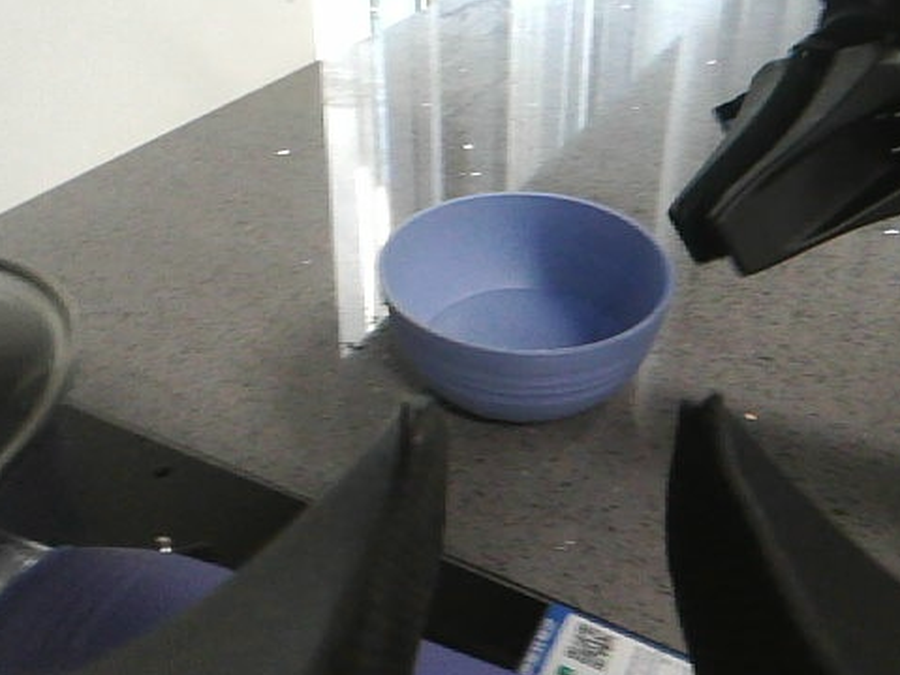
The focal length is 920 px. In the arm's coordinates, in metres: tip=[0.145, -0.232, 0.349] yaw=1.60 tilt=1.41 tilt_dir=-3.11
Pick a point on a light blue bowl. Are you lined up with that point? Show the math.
Light blue bowl: pixel (528, 296)
Where the gripper would land, going straight down: below the image
Offset right in the image ≈ -0.012 m
Offset up in the image ≈ 0.353 m
Image right, in the arm's axes = (cos(yaw), sin(yaw)) = (cos(1.60), sin(1.60)) = (-0.029, 1.000)
Image up, in the arm's axes = (-sin(yaw), cos(yaw)) = (-1.000, -0.029)
Move = offset right * image right + offset up * image up = -0.012 * (-0.029, 1.000) + 0.353 * (-1.000, -0.029) = (-0.353, -0.022) m
Goal = tip + move = (0.145, -0.232) + (-0.353, -0.022) = (-0.208, -0.254) m
Length of the move = sqrt((-0.353)^2 + (-0.022)^2) = 0.354 m
Lined up (within 0.02 m)? 0.354 >= 0.02, so no
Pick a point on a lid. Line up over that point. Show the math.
Lid: pixel (19, 352)
Where the gripper would land, going straight down: below the image
Offset right in the image ≈ -0.143 m
Offset up in the image ≈ 0.115 m
Image right, in the arm's axes = (cos(yaw), sin(yaw)) = (cos(1.60), sin(1.60)) = (-0.029, 1.000)
Image up, in the arm's axes = (-sin(yaw), cos(yaw)) = (-1.000, -0.029)
Move = offset right * image right + offset up * image up = -0.143 * (-0.029, 1.000) + 0.115 * (-1.000, -0.029) = (-0.111, -0.146) m
Goal = tip + move = (0.145, -0.232) + (-0.111, -0.146) = (0.034, -0.378) m
Length of the move = sqrt((-0.111)^2 + (-0.146)^2) = 0.183 m
Lined up already (within 0.02 m)? 0.183 >= 0.02, so no
